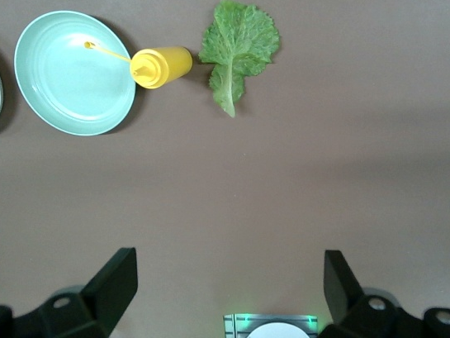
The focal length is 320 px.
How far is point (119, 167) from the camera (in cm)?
58.4
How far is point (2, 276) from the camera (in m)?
0.67
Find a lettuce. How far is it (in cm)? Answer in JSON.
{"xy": [242, 38], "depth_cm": 48.8}
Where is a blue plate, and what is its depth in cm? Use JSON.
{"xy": [79, 88], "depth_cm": 53.8}
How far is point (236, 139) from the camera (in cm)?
55.6
